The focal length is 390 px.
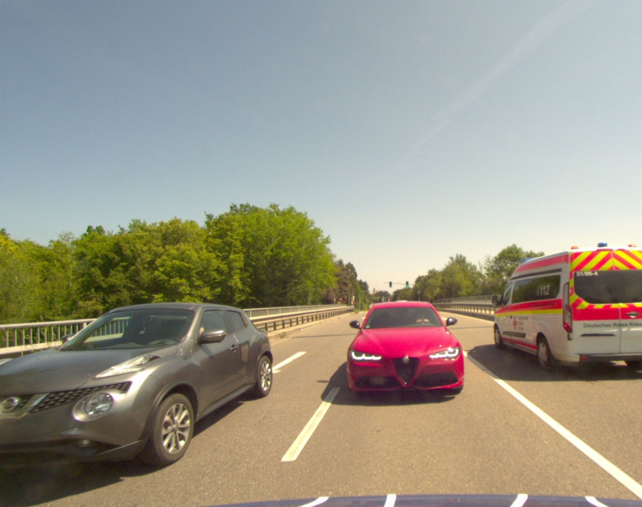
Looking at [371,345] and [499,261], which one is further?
[499,261]

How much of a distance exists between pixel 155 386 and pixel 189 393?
0.54m

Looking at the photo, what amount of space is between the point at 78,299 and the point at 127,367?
45.6m

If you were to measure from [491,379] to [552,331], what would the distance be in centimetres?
146

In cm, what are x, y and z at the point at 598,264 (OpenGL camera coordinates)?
(413, -13, -515)

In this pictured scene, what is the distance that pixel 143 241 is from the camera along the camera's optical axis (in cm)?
4989

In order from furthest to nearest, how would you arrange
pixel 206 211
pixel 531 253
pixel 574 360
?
pixel 206 211 → pixel 531 253 → pixel 574 360

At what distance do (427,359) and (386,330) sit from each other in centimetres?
252

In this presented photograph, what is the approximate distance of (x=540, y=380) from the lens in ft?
21.2

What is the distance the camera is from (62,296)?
145ft

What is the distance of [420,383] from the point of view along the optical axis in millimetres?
5177

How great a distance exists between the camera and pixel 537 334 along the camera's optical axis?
22.7 ft

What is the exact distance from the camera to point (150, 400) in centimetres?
366

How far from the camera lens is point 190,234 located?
47518 millimetres

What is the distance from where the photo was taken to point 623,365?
4.65m

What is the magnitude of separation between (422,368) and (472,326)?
1510 centimetres

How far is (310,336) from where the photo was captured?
17.7 metres

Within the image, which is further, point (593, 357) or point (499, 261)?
point (499, 261)

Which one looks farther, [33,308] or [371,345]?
[33,308]

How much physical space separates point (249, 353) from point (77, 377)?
232cm

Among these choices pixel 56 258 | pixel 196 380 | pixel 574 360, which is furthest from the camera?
pixel 56 258

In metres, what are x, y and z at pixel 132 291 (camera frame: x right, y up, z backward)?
(-18.05, -3.99, -42.27)

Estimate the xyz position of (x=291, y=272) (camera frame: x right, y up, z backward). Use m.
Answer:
(-3.48, -2.74, -53.21)
